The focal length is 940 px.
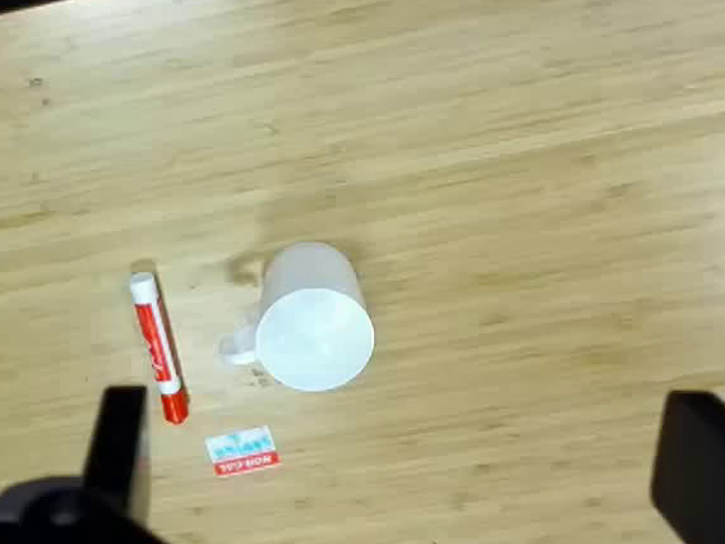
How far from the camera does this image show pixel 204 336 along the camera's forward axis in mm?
665

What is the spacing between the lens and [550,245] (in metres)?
0.652

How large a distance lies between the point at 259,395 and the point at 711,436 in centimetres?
56.2

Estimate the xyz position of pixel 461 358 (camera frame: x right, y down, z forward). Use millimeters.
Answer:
(70, 63, 690)

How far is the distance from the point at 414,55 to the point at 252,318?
21.1 centimetres

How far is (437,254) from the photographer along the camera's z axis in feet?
2.132

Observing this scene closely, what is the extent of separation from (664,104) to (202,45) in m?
0.288

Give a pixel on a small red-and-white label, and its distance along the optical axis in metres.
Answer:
(244, 451), 0.716 metres

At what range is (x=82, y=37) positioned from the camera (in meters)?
0.563

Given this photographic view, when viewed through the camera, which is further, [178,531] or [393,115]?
[178,531]

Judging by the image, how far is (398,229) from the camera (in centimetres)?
63.8

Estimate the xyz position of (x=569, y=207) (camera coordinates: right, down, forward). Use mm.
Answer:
(133, -42, 641)

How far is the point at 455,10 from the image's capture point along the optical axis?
577 millimetres

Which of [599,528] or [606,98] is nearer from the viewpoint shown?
[606,98]

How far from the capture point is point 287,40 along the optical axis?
57.5 cm

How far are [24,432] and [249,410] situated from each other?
0.573 feet

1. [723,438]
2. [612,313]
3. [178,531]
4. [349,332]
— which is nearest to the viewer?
[723,438]

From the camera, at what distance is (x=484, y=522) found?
765 millimetres
